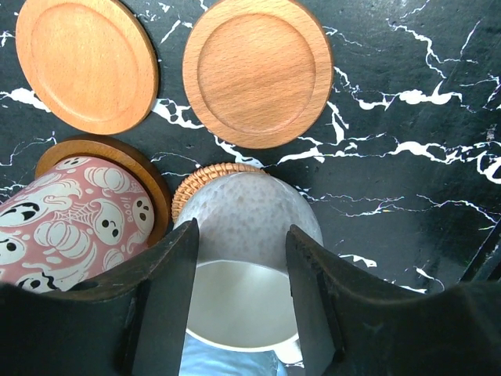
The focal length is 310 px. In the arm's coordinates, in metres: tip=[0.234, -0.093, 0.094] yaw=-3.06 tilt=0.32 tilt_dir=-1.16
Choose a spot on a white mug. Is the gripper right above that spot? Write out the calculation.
White mug: at (246, 211)
Going straight down, the gripper lands at: (241, 225)
Gap right in the image ≈ 0.001 m
Gap up in the image ≈ 0.001 m
Image right, in the arm's axes = (cos(yaw), sin(yaw)) = (cos(-3.06), sin(-3.06)) = (-0.997, -0.082)
Image up, in the arm's axes = (-sin(yaw), cos(yaw)) = (0.082, -0.997)
Move = gap right × image right + gap up × image up = 0.001 × (-0.997, -0.082) + 0.001 × (0.082, -0.997) = (-0.001, -0.001) m
Target = tip + move = (0.234, -0.093) + (-0.001, -0.001) = (0.233, -0.094) m
Distance to move = √((-0.001)² + (-0.001)²) = 0.001 m
Lined up (within 0.02 m)? 0.001 < 0.02, so yes
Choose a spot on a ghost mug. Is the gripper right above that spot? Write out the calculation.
Ghost mug: at (95, 207)
Going straight down, the gripper lands at: (241, 225)
Gap right in the image ≈ -0.090 m
Gap up in the image ≈ -0.010 m, ignoring height (the point only appears above the landing spot because of the viewpoint)
Image right, in the arm's axes = (cos(yaw), sin(yaw)) = (cos(-3.06), sin(-3.06)) = (-0.997, -0.082)
Image up, in the arm's axes = (-sin(yaw), cos(yaw)) = (0.082, -0.997)
Move = gap right × image right + gap up × image up = -0.090 × (-0.997, -0.082) + (-0.010) × (0.082, -0.997) = (0.089, 0.017) m
Target = tip + move = (0.234, -0.093) + (0.089, 0.017) = (0.323, -0.076) m
Distance to move = √(0.089² + 0.017²) = 0.091 m
Lined up (within 0.02 m)? 0.091 ≥ 0.02, so no
